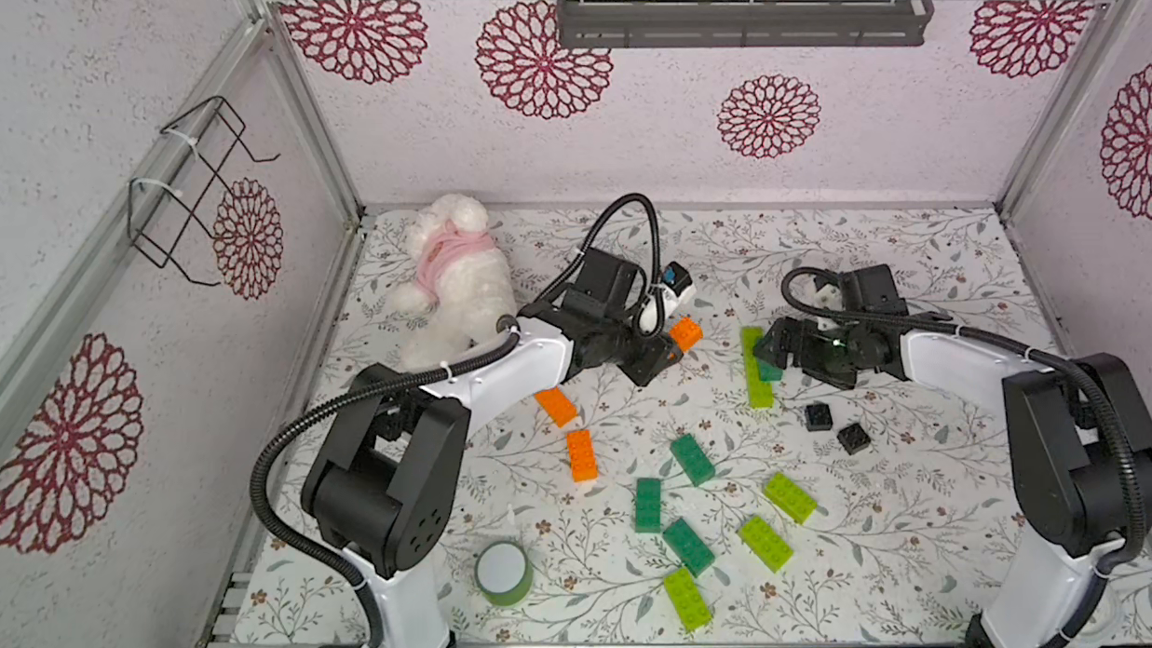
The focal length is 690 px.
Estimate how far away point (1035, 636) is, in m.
0.610
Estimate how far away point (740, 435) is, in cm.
96.0
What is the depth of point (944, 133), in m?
1.163
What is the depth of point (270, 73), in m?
1.023
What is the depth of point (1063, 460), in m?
0.504
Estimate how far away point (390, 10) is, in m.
0.992
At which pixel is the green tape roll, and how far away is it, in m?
(503, 569), 0.804 m
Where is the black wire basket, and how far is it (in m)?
(155, 216), 0.736 m
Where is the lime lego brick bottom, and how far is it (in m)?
(687, 600), 0.808 m
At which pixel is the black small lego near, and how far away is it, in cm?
(854, 438), 94.1 cm
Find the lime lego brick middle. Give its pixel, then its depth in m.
(784, 493), 0.891 m
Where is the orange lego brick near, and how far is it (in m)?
(585, 467), 0.915 m
